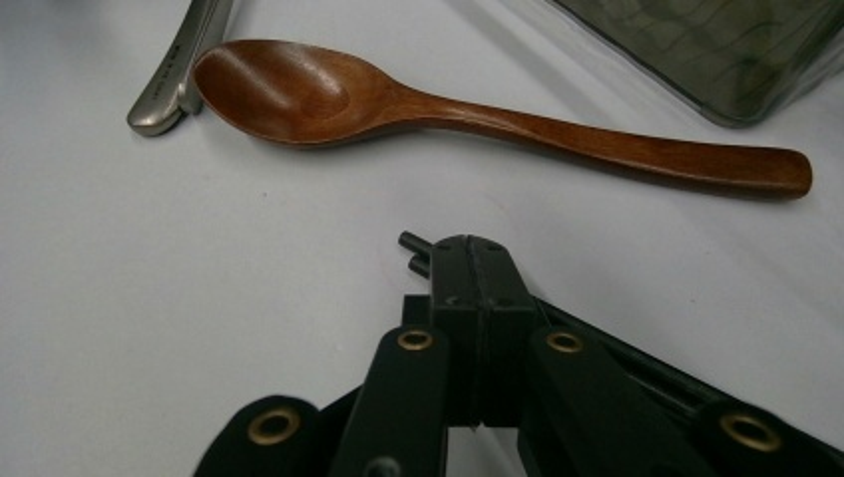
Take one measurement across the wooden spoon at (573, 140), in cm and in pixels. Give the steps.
Physical span ~ 17.6 cm
Opposite edges: (198, 78), (811, 180)
Apparent span = sqrt((811 - 198)**2 + (180 - 78)**2) = 621 px
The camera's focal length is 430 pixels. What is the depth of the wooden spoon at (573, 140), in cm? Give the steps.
Distance from the camera = focal length * physical span / apparent span = 430 * 17.6 / 621 = 12.2 cm
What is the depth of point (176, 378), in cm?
10.9
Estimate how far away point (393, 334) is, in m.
0.072
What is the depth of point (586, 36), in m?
0.152
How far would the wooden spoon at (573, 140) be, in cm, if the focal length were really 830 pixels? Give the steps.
Distance from the camera = focal length * physical span / apparent span = 830 * 17.6 / 621 = 23.5 cm
